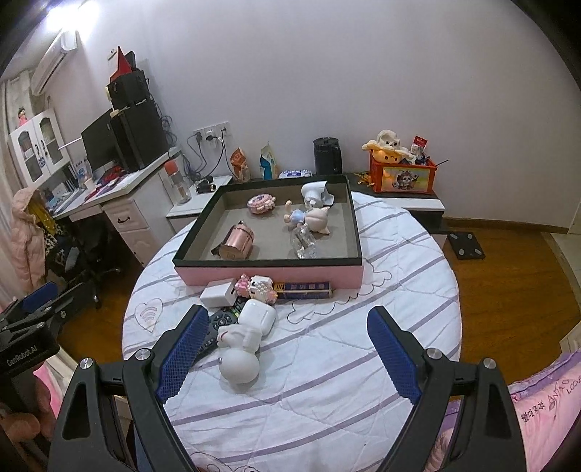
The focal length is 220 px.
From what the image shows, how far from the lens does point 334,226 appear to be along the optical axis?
1.310 feet

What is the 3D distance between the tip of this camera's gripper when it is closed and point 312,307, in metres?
0.17

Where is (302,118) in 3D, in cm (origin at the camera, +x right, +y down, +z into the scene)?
(8.5, -68.9, 104.3)

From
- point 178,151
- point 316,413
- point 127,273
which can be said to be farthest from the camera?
point 127,273

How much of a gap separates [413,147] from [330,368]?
1196 mm

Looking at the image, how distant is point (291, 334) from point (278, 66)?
3.871 feet

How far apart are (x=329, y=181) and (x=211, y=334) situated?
355mm

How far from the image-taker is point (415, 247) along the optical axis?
0.33m

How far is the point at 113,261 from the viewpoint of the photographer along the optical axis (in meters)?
1.63

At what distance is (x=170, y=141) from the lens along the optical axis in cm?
120.3

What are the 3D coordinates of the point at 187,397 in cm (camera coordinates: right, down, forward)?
(-12.1, 18.3, 21.2)

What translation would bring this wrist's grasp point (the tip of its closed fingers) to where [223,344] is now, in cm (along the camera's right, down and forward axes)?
(-7.3, 7.4, 10.6)

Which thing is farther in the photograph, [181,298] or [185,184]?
[185,184]

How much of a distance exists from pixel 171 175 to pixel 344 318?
1160mm

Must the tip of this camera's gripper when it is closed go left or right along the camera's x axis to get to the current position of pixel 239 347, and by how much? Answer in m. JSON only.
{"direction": "left", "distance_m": 0.053}

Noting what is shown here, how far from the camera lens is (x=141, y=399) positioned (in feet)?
0.15

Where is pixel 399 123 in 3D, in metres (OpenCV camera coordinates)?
(0.604, -0.669, 0.951)

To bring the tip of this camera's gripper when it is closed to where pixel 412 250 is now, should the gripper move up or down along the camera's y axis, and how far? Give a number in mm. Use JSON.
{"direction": "up", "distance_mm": 34}

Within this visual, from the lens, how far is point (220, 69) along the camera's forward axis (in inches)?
34.50

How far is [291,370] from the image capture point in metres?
0.23

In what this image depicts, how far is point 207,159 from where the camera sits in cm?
127.3

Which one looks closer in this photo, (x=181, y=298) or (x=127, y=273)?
(x=181, y=298)

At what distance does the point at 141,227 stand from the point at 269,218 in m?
0.93

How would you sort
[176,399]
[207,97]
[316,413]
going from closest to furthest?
[316,413]
[176,399]
[207,97]

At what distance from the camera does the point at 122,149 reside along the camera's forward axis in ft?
2.94

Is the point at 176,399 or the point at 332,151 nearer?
the point at 176,399

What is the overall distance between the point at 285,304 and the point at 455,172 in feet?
4.62
